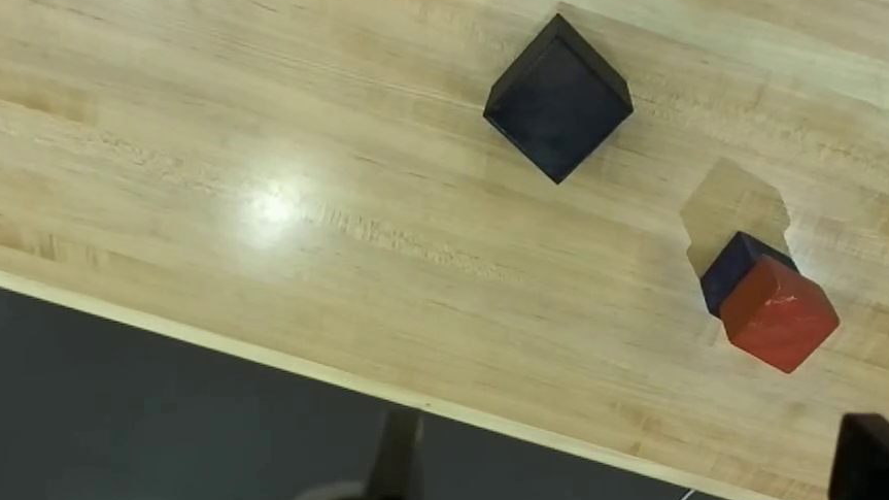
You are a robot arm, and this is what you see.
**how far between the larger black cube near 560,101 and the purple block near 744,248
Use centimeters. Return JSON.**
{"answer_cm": 18.2}

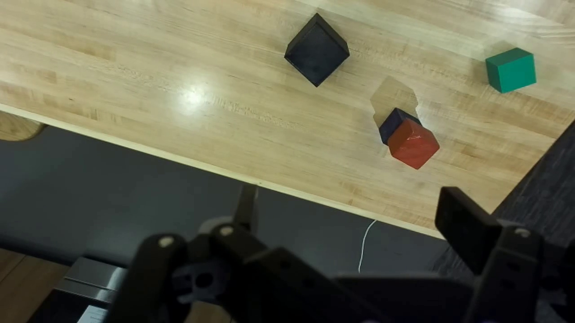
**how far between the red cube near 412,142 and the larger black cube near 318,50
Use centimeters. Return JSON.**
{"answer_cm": 19.0}

